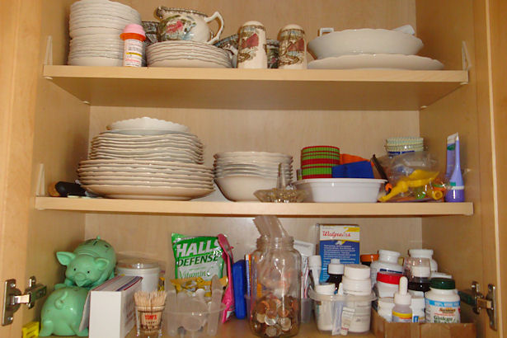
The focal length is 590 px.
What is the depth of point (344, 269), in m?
1.135
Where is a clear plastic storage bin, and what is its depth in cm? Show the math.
Position in the image: (336, 309)
Opposite edges: (314, 310), (370, 313)
Span in pixels = sqrt((370 - 314)**2 + (313 - 310)**2) = 56 px
True span ~ 10.5 cm
Distance from the camera = focal length * true span / span in pixels = 590 * 10.5 / 56 = 110.6 cm
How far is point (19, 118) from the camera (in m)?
1.028
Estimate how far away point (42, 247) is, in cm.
110.0
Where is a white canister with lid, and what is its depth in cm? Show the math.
Position in the image: (325, 307)
Opposite edges: (324, 330), (325, 283)
Span in pixels = sqrt((325 - 324)**2 + (330 - 283)**2) = 47 px
True span ~ 9.0 cm
Distance from the camera = focal length * true span / span in pixels = 590 * 9.0 / 47 = 113.0 cm
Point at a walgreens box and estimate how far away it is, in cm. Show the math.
Position in the image: (338, 245)
Opposite edges: (321, 282), (349, 224)
Span in pixels = sqrt((349 - 321)**2 + (282 - 224)**2) = 64 px
True span ~ 13.2 cm
Distance from the camera = focal length * true span / span in pixels = 590 * 13.2 / 64 = 121.7 cm
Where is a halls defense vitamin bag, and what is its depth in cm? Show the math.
Position in the image: (196, 256)
Opposite edges: (172, 247), (222, 266)
Span in pixels = sqrt((222 - 172)**2 + (266 - 247)**2) = 53 px
True span ~ 11.4 cm
Distance from the camera = focal length * true span / span in pixels = 590 * 11.4 / 53 = 126.9 cm
